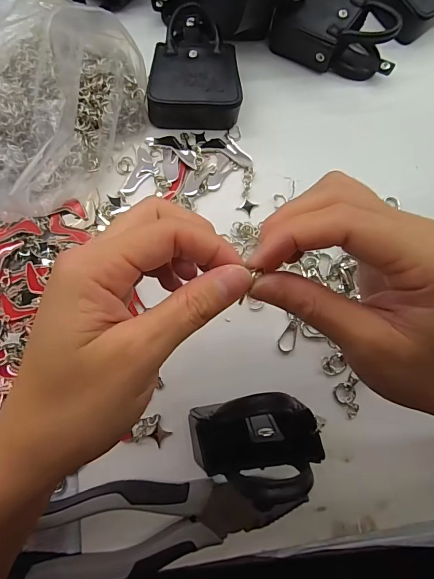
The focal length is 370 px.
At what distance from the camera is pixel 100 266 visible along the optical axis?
136mm

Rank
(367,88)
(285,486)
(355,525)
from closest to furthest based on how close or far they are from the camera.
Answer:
(285,486)
(355,525)
(367,88)

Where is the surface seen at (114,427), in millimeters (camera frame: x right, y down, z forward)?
(-38, 51, 141)

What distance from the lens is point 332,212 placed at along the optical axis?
0.148m

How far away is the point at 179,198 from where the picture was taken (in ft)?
0.997

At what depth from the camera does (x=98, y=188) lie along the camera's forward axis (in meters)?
0.302

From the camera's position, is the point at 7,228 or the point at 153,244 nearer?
the point at 153,244

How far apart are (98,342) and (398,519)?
259mm

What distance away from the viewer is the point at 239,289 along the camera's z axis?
0.156 meters

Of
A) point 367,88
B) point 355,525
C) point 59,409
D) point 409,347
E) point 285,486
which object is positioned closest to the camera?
point 59,409

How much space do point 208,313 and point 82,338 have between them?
0.163ft

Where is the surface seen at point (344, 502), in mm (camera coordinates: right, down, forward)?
(88, 147, 274)

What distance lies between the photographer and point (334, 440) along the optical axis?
28.3 centimetres

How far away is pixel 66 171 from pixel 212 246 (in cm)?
19.9

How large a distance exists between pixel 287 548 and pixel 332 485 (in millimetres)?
51

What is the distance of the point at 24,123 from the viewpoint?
0.284 metres

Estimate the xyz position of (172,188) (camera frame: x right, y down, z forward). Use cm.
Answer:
(-3.8, -8.5, 30.6)

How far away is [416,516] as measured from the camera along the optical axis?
27.5 centimetres

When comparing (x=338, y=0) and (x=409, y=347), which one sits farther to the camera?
(x=338, y=0)

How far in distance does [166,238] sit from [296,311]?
0.206 ft

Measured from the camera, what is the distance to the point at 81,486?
0.266 metres

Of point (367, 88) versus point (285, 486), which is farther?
point (367, 88)

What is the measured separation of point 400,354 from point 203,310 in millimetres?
81
